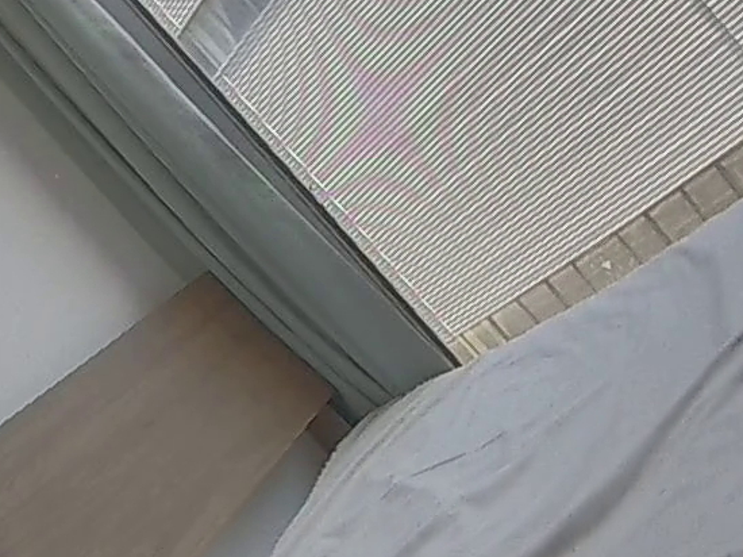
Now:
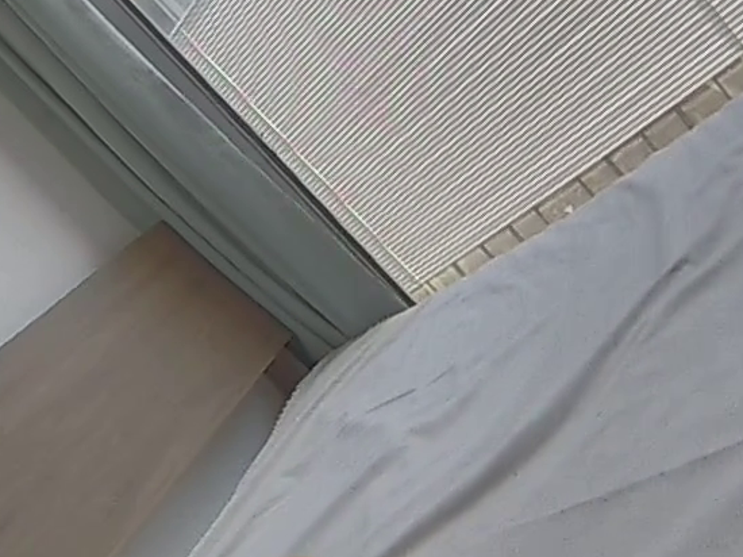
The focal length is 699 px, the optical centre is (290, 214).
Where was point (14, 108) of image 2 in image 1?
[63, 153]
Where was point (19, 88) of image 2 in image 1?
[69, 133]
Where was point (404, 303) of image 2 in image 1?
[449, 363]
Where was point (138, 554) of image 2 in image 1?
out of view
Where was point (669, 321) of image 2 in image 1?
[733, 395]
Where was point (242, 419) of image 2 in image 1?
[282, 475]
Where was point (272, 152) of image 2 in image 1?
[321, 206]
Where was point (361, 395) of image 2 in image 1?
[407, 456]
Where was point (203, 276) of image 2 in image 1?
[247, 329]
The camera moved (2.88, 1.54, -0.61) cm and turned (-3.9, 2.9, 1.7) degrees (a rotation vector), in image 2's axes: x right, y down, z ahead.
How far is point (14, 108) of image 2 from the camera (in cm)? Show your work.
Same point in image 1: (63, 153)
Lens distortion: too large to triangulate
Estimated depth ≈ 157.8 cm
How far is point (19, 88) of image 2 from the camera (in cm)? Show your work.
Same point in image 1: (69, 133)
Lens distortion: too large to triangulate
Estimated depth ≈ 154.5 cm
